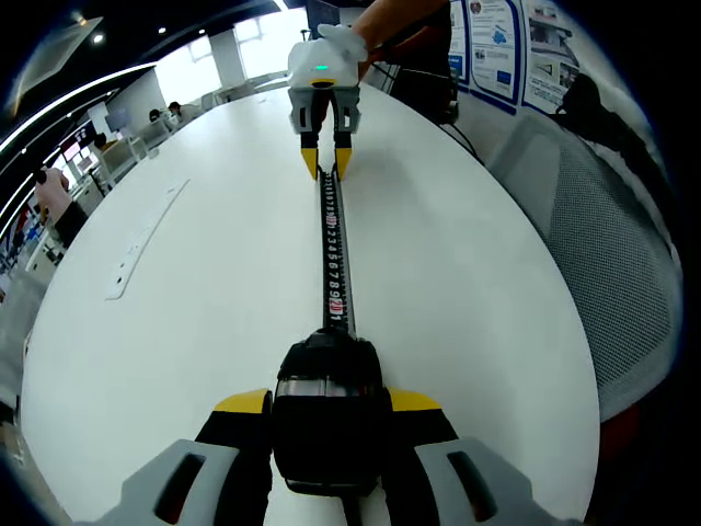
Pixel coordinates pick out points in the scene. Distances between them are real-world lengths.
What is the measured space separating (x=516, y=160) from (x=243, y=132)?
693 mm

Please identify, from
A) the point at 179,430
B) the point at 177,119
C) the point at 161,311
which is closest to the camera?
the point at 179,430

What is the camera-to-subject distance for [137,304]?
21.4cm

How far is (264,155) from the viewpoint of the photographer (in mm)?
402

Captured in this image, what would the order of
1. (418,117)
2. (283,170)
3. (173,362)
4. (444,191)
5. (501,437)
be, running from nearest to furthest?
(501,437) < (173,362) < (444,191) < (283,170) < (418,117)

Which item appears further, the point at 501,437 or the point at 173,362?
the point at 173,362

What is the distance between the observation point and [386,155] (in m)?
0.352

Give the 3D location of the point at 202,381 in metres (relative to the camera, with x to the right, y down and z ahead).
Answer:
(-0.114, 0.088, 0.160)

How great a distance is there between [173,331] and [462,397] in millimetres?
267

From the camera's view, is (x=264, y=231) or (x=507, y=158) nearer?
(x=264, y=231)

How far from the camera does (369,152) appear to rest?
14.15 inches

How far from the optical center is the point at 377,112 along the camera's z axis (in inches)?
21.42

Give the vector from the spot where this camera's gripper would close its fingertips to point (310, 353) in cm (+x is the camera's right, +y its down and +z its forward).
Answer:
(-1.5, -2.6, -1.9)

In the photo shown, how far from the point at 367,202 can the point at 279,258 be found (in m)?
0.127

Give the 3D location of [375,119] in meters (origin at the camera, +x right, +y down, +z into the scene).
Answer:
(0.099, -0.409, 0.492)

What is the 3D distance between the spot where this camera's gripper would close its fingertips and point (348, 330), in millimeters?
62

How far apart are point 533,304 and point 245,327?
0.280m

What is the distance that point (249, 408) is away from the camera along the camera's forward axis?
79 mm

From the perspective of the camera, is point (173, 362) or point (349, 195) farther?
point (349, 195)

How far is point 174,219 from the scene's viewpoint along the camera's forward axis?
0.308m

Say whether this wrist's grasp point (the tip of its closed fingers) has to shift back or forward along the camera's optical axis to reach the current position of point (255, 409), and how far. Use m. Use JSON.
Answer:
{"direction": "back", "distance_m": 0.036}

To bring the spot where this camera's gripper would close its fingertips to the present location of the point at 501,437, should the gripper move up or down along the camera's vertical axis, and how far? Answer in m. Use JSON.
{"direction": "down", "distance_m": 0.063}

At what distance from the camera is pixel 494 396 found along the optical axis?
0.132 meters

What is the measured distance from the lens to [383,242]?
23.0 centimetres

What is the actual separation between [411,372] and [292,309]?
10.9cm

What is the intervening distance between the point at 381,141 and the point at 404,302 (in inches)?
13.80

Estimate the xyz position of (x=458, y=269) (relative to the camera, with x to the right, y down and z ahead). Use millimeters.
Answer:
(119, -9, 204)
